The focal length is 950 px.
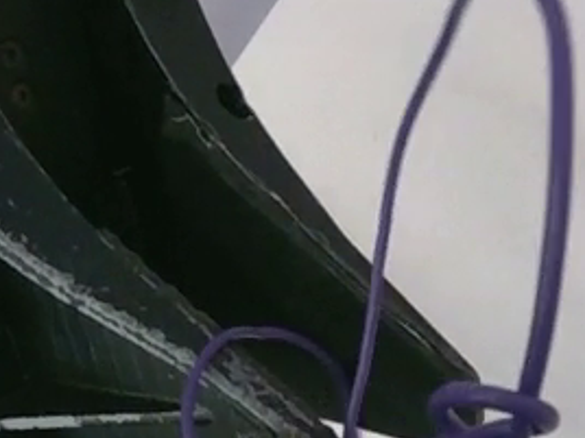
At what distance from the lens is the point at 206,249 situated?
0.643ft

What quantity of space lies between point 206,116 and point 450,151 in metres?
0.36

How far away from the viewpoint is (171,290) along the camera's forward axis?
161mm

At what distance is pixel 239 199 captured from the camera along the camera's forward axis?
188mm

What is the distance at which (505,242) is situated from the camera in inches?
19.25

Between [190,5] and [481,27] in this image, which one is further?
[481,27]

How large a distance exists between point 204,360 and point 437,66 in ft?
1.41

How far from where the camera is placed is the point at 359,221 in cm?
56.5

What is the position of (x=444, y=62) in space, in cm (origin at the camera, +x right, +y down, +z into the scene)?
(8.8, -9.0, 56.5)

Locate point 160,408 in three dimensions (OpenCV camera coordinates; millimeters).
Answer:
(-24, 34, 165)

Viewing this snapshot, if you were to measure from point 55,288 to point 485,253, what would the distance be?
366 millimetres

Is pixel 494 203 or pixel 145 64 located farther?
pixel 494 203

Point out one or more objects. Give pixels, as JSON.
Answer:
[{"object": "knot", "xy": [496, 419]}, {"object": "purple strand", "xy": [548, 129]}]

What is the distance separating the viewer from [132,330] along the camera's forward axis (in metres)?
0.16

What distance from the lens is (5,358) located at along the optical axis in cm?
17.9

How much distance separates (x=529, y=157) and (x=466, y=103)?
0.06 m

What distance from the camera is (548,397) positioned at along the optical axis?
436 millimetres
